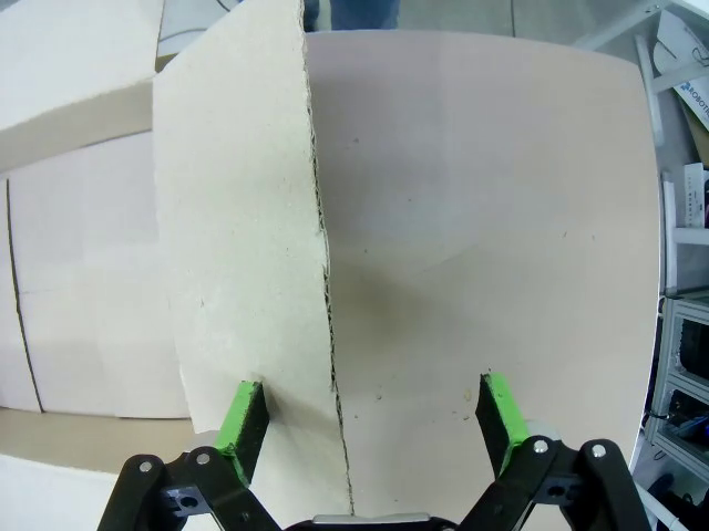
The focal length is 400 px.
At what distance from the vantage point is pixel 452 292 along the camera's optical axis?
31.2 cm

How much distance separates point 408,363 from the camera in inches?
12.47

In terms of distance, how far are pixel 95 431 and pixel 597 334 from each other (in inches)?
18.10

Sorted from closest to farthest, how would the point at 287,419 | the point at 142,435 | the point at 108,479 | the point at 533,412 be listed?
the point at 287,419
the point at 108,479
the point at 142,435
the point at 533,412

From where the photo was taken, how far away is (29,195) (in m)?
0.280

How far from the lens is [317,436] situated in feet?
0.450

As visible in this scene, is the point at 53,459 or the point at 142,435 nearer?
the point at 53,459

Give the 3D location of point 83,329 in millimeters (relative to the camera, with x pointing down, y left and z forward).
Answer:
(48, 241, 296)

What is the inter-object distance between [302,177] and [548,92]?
0.285m

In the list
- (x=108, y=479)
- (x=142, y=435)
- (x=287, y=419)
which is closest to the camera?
(x=287, y=419)

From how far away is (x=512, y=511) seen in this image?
0.073m

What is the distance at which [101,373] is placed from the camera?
0.986ft

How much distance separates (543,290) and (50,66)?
41.8 centimetres

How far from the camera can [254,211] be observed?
0.140 metres

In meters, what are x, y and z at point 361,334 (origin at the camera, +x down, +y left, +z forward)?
(0.047, -0.004, 0.312)

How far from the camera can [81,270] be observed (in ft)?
0.953

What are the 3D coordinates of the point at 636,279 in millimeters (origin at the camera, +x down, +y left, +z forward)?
(4, -270, 320)

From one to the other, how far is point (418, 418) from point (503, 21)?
4.162 ft

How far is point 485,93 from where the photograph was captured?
29.4 cm

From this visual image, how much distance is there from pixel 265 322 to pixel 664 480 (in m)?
2.019

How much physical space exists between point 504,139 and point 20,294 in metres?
0.464

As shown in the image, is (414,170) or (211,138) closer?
(211,138)

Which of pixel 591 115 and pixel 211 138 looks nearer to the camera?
pixel 211 138
